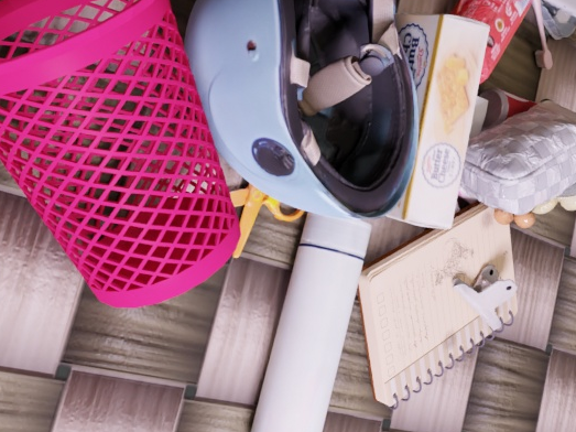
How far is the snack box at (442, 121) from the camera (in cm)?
101.6
